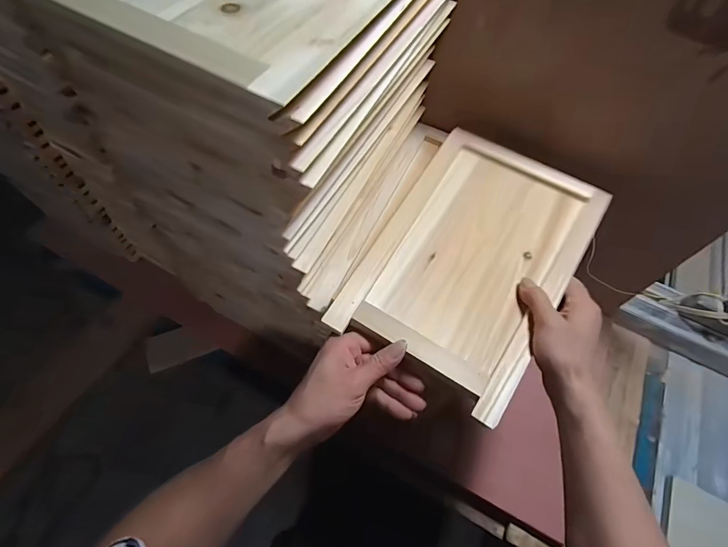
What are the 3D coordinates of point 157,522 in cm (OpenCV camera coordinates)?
(-19.2, 23.1, 36.0)

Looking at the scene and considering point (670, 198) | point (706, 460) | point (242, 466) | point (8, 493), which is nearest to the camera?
point (242, 466)

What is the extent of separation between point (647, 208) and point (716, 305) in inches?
10.17

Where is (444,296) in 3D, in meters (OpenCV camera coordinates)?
(0.095, 0.027, 0.456)

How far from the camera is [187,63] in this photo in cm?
22.9

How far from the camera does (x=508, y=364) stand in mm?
403

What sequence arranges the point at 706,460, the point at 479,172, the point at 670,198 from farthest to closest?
the point at 706,460
the point at 670,198
the point at 479,172

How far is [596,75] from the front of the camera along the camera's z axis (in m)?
0.690

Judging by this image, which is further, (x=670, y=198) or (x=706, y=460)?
(x=706, y=460)

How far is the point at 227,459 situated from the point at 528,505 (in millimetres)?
541

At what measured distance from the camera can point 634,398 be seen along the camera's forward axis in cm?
75.9

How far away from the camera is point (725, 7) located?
0.400 meters

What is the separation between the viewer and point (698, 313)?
2.453 ft

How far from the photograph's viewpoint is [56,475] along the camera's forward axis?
1.539m

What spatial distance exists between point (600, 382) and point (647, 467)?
15.9cm

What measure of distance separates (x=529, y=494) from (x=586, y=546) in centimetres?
33.9

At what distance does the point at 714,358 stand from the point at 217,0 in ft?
3.413

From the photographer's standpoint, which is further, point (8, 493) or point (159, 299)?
point (8, 493)

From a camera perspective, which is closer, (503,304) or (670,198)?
(503,304)

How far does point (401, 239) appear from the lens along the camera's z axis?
1.612ft

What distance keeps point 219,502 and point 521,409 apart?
1.809 feet

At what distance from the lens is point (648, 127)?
0.651 meters

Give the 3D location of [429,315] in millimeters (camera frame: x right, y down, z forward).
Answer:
(75, 48, 441)
